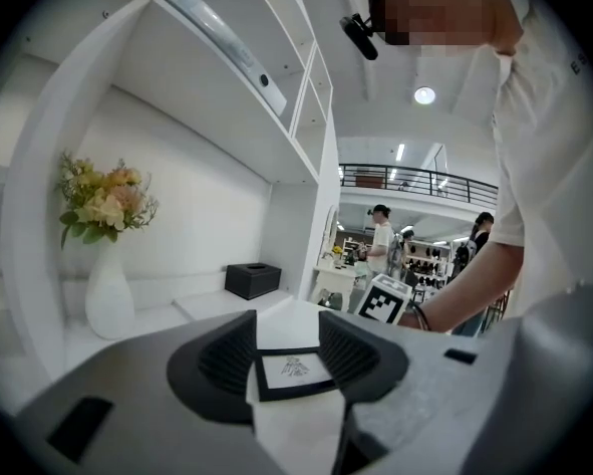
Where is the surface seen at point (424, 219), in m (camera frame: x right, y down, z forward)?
(4.088, -0.564, 3.993)

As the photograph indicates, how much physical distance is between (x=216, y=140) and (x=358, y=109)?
5243 millimetres

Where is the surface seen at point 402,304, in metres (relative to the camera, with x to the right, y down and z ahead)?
(0.151, 0.095, 0.180)

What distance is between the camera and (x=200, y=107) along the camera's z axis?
24.2 centimetres

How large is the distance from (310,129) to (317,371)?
34.93 inches

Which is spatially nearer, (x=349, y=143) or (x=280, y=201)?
(x=280, y=201)

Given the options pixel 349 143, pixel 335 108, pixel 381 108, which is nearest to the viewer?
pixel 381 108

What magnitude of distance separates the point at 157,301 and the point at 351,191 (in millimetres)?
4437

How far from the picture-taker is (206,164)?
39.7 cm

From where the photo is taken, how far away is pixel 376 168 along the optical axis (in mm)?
4020

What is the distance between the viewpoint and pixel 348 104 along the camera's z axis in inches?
141.65

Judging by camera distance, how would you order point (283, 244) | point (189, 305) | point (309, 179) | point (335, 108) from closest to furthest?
point (189, 305) < point (309, 179) < point (283, 244) < point (335, 108)

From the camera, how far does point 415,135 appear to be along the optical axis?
10.963ft

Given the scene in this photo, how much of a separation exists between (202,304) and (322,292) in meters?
1.51

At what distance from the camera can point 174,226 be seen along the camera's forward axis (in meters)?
0.34

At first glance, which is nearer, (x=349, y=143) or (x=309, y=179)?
(x=309, y=179)

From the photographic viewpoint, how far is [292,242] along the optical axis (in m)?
0.65

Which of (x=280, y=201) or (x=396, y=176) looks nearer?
(x=280, y=201)

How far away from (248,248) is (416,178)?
5.03 metres

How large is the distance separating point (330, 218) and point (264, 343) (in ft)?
5.63

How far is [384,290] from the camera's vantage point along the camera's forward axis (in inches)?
7.94

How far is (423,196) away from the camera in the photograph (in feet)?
10.64

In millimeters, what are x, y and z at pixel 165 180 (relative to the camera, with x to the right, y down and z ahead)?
(-334, -146, 298)
